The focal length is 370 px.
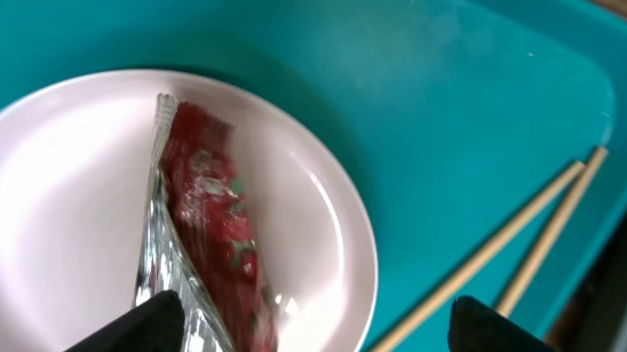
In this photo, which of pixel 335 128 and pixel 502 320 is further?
pixel 335 128

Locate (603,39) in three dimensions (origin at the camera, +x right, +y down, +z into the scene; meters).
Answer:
(0.125, -0.059, 0.157)

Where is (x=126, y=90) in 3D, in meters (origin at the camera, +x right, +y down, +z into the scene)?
(-0.071, -0.032, 0.141)

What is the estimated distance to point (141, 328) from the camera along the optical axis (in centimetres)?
7.5

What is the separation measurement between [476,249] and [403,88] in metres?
0.093

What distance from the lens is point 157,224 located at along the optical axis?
0.131m

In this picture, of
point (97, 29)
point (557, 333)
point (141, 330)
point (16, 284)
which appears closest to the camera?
point (141, 330)

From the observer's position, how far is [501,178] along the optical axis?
181 millimetres

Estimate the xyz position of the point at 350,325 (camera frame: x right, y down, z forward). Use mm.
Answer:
(18, 73, 180)

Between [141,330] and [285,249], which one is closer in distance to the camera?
[141,330]

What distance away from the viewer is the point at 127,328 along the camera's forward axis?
0.071 m

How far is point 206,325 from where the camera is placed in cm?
13.3

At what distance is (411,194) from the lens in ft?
0.590

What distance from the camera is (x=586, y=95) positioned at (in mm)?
172

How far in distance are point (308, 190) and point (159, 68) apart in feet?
0.266

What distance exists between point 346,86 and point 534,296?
0.151m

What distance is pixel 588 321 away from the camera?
0.653ft

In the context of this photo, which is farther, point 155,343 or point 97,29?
point 97,29

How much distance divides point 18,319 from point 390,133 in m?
0.195

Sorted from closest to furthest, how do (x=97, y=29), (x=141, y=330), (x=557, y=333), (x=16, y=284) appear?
(x=141, y=330) < (x=97, y=29) < (x=16, y=284) < (x=557, y=333)

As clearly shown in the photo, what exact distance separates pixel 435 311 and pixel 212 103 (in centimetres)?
15.7

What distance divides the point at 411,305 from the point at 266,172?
0.107 m

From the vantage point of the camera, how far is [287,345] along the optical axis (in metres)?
0.192
